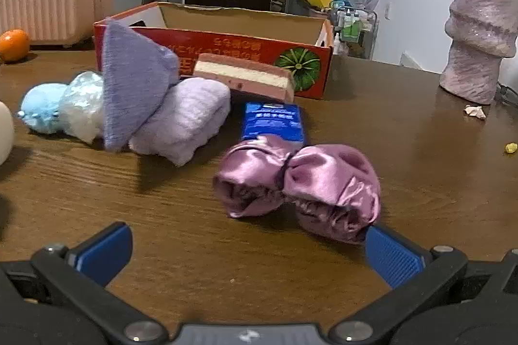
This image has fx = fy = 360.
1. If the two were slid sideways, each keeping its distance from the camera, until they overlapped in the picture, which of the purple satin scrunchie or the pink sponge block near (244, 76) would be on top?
the purple satin scrunchie
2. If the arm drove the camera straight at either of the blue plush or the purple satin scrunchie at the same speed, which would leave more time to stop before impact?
the blue plush
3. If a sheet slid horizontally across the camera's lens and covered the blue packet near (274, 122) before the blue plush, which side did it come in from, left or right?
right
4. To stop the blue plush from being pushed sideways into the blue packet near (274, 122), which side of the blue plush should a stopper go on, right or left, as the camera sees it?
right
